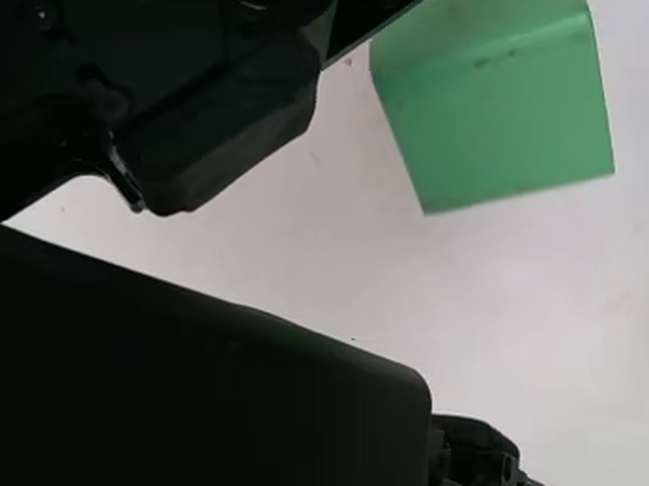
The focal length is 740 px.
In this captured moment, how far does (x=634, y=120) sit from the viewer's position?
332 millimetres

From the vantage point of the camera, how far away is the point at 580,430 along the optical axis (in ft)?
1.68

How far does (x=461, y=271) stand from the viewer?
0.41 meters

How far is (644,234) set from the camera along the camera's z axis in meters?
0.38

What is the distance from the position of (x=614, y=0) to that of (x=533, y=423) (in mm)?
313

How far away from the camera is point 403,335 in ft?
1.50

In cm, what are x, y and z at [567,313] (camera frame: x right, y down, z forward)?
(14.3, 4.1, 42.8)

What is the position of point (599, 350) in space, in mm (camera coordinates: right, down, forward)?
(170, 66, 450)

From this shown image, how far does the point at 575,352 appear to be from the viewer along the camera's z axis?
45.3 centimetres

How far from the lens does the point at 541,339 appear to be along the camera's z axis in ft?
1.47

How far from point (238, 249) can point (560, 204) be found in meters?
0.17

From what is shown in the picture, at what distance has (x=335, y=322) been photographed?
1.483 feet

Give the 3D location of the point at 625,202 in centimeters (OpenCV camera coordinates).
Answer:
(15.4, -2.0, 36.7)

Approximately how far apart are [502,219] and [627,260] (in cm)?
7.7

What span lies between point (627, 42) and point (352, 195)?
152mm

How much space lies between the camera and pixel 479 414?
1.664 ft
